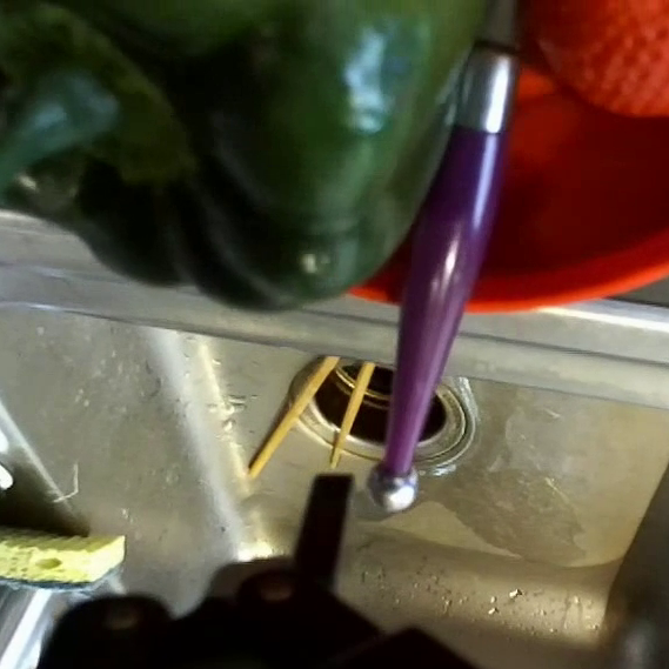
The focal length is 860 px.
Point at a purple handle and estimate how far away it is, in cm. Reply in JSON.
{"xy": [454, 227], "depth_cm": 15.8}
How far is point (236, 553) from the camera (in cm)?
71.4
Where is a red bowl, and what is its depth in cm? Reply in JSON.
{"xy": [636, 192], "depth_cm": 16.1}
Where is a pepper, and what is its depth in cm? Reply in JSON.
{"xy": [213, 131], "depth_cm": 10.4}
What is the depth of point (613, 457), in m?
0.549
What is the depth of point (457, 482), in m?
0.620
